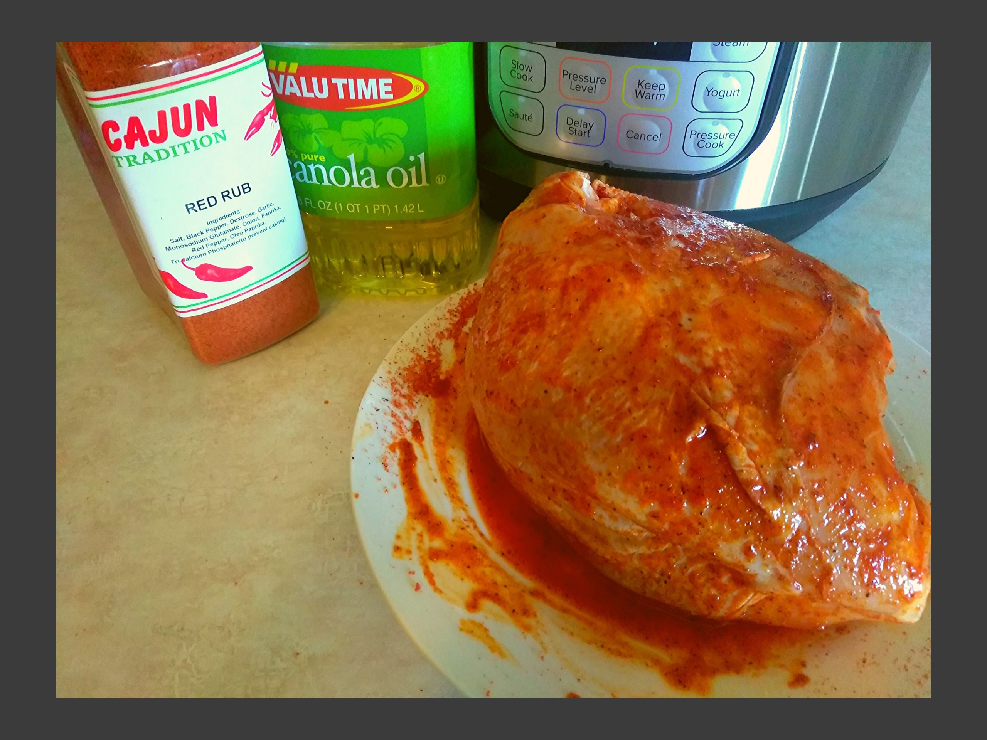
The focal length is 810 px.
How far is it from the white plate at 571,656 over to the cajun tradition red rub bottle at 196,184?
27.5 cm
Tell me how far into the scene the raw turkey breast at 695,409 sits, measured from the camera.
30.7 cm
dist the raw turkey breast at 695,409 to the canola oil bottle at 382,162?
22.5 cm
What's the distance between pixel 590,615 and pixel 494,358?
11.6 cm
